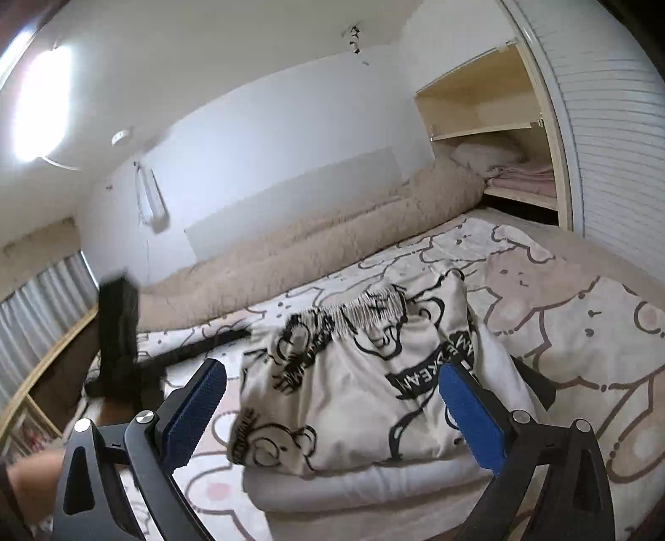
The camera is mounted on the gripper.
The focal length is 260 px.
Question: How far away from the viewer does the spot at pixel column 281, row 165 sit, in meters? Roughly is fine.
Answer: 1.20 m

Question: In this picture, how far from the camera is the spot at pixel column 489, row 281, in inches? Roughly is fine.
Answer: 23 in

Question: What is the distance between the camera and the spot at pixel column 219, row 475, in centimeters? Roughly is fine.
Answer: 35 cm

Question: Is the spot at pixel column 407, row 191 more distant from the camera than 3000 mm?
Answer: no

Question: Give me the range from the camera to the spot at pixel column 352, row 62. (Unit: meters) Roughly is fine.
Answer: 1.03 m

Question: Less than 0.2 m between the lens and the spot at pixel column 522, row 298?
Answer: no

